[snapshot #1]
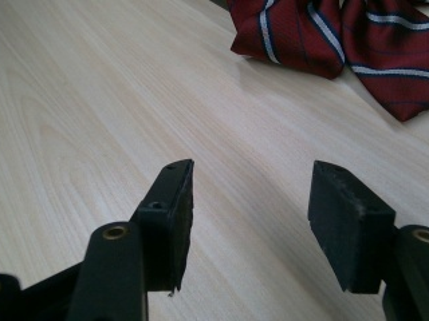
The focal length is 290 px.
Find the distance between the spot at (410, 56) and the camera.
The scene depth at the spot at (410, 56) is 15.7 centimeters.

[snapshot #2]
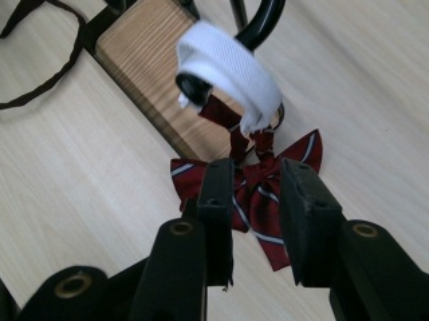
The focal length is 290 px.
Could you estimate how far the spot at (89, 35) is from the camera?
The depth of the spot at (89, 35) is 29.4 centimeters.

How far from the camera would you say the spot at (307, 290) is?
The depth of the spot at (307, 290) is 26.4 centimeters.

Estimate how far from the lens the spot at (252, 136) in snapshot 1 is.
The spot at (252, 136) in snapshot 1 lies at roughly 17.1 centimeters from the camera.

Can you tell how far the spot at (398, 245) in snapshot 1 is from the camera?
The spot at (398, 245) in snapshot 1 lies at roughly 6.5 centimeters from the camera.

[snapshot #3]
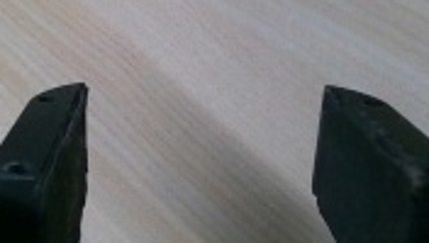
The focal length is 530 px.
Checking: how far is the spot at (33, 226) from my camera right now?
The spot at (33, 226) is at a depth of 6.9 centimeters.

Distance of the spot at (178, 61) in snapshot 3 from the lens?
Along the camera's viewing axis, the spot at (178, 61) in snapshot 3 is 15.5 centimeters out.

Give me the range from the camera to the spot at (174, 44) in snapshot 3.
The distance between the camera and the spot at (174, 44) in snapshot 3 comes out to 15.7 centimeters.

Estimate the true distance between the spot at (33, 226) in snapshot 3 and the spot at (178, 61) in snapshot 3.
The vector from the spot at (33, 226) in snapshot 3 to the spot at (178, 61) in snapshot 3 has a length of 9.3 centimeters.

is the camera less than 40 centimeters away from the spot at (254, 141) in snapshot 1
yes

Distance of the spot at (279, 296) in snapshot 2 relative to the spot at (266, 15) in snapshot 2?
Taking depth into account, the spot at (266, 15) in snapshot 2 and the spot at (279, 296) in snapshot 2 are 24.9 centimeters apart.

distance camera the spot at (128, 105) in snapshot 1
The depth of the spot at (128, 105) in snapshot 1 is 20.6 centimeters.

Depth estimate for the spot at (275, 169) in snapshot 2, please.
In camera coordinates, the spot at (275, 169) in snapshot 2 has a depth of 23.7 centimeters.

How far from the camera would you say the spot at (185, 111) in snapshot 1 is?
From the lens, the spot at (185, 111) in snapshot 1 is about 19.0 centimeters away.

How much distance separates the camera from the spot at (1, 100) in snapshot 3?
From the lens, the spot at (1, 100) in snapshot 3 is about 15.7 centimeters away.

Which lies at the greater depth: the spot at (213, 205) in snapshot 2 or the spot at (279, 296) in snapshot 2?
As for the spot at (213, 205) in snapshot 2 and the spot at (279, 296) in snapshot 2, the farther away is the spot at (279, 296) in snapshot 2.

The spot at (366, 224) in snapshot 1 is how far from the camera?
The camera sees the spot at (366, 224) in snapshot 1 at a depth of 6.7 centimeters.

